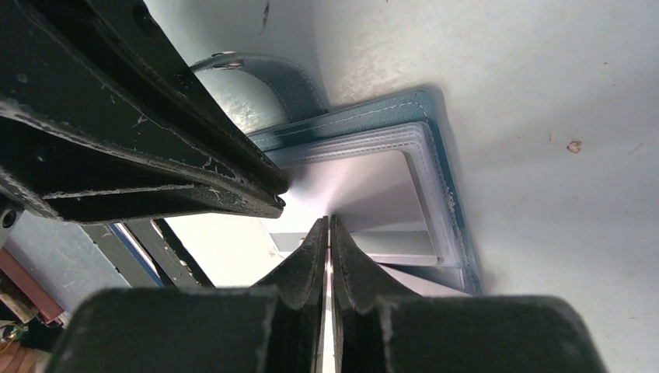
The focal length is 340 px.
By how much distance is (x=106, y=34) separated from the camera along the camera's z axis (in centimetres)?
8.5

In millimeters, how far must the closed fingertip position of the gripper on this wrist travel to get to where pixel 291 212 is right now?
21

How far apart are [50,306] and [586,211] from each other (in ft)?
2.33

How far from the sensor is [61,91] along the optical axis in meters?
0.07

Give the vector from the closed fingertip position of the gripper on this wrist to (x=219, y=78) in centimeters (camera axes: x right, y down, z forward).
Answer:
(-5.0, -6.6, 0.3)

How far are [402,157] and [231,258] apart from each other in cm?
15.9

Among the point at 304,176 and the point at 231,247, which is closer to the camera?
the point at 304,176

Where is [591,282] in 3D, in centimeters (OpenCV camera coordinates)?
(9.6, 3.6, 12.4)

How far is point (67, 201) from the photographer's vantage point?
11.5cm

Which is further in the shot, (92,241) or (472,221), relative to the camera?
(92,241)

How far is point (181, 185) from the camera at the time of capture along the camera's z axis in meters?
0.12

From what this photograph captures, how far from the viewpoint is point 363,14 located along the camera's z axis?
0.367 ft

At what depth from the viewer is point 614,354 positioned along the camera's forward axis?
135 mm

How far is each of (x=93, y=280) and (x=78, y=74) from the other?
1.345 ft

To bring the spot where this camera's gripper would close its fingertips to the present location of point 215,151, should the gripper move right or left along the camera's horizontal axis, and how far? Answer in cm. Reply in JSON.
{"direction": "left", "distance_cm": 4.1}

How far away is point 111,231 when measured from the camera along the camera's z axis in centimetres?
28.9

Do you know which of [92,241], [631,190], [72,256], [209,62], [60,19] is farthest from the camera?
[72,256]

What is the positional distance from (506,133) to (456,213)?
35mm

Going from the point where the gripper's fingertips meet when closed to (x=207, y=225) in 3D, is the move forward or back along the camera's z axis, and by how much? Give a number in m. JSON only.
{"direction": "forward", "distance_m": 0.075}

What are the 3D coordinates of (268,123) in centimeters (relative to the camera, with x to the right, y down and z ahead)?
(-2.9, -2.9, 15.4)

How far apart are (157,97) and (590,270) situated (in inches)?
6.29

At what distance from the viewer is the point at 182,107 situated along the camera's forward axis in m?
0.10

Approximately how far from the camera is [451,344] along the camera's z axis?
30 mm

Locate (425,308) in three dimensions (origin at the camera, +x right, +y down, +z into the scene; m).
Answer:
(0.009, 0.012, 0.032)

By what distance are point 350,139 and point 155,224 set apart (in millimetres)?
198

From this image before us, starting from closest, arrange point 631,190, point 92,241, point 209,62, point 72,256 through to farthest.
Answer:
point 631,190
point 209,62
point 92,241
point 72,256

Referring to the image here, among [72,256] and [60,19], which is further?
[72,256]
